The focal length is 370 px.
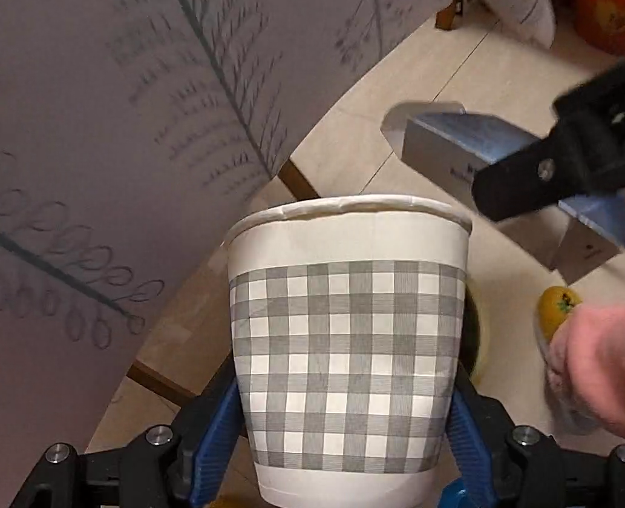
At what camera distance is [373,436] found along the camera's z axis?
0.275 feet

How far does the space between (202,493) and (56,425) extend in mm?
78

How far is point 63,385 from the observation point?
0.100m

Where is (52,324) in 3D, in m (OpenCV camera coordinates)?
(-0.079, 0.020, 0.090)

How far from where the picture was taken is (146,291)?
0.120 meters

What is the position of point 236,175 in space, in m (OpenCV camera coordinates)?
(-0.028, -0.029, 0.133)

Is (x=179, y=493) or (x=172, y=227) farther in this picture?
(x=172, y=227)

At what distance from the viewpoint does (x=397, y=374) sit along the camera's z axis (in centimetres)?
8.6

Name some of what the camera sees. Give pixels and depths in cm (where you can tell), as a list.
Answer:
- red bucket (613,3): 72.9 cm
- carton (448,152)
- grey-checked paper cup (346,342): 9.0 cm
- tablecloth (53,94): 6.6 cm

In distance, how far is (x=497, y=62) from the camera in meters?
1.000

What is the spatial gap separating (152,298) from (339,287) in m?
0.072

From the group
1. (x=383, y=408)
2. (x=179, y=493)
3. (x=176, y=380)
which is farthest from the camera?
(x=176, y=380)

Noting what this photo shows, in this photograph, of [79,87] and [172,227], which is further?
[172,227]

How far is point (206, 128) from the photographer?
0.112 meters

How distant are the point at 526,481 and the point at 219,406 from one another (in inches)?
2.95

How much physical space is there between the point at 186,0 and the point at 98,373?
0.123 m

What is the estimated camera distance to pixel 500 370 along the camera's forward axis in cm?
62.5

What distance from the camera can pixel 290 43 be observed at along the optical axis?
0.121m
